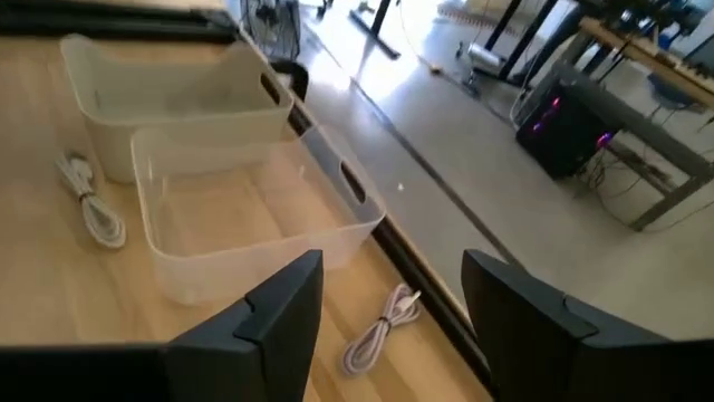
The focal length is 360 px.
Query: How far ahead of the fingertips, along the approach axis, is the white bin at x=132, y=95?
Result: 0.33 m or so.
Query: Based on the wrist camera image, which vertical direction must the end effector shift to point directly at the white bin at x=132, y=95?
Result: Camera frame says up.
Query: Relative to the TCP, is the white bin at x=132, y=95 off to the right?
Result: No
